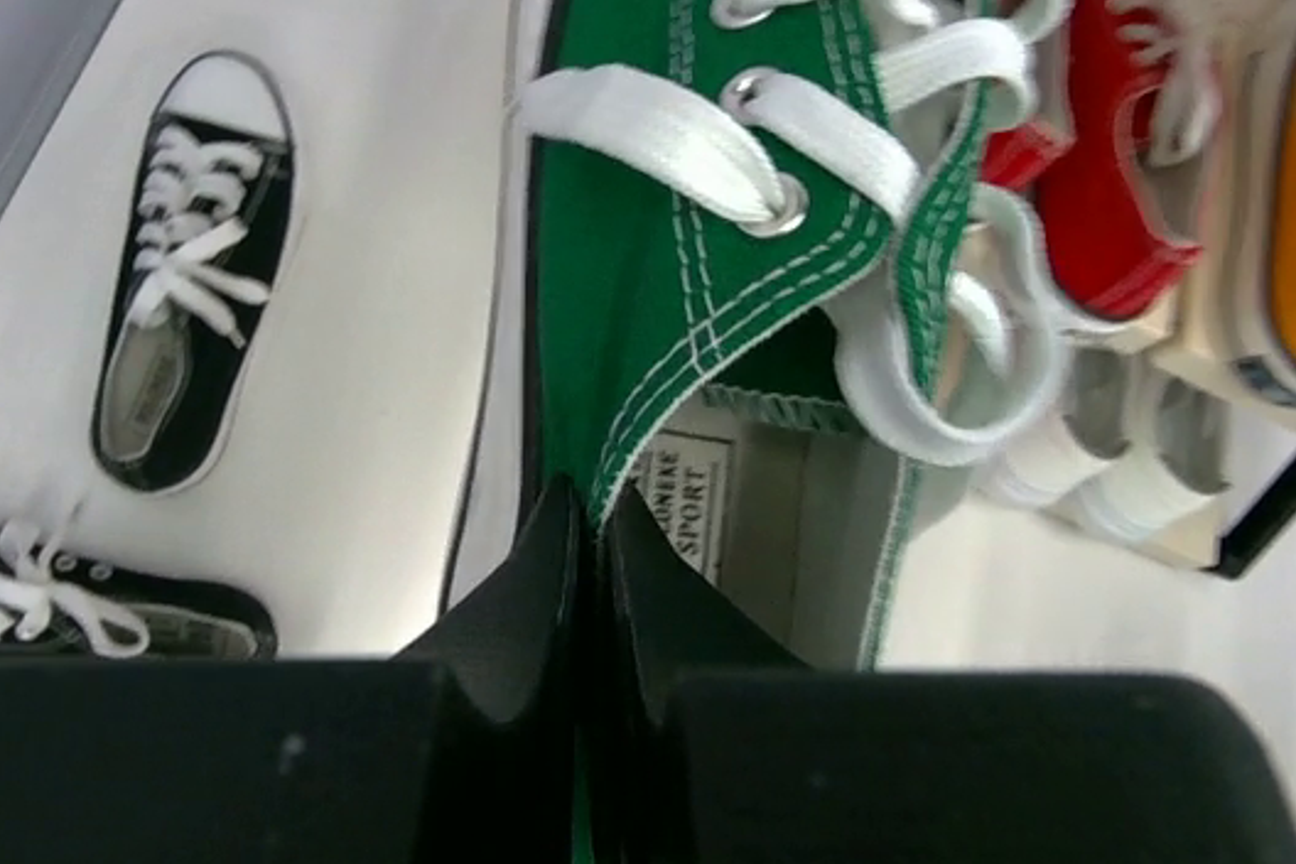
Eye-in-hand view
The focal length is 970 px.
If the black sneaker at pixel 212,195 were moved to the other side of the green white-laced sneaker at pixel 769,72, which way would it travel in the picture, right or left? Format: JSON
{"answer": "right"}
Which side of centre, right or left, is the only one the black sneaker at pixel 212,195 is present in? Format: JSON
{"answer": "left"}
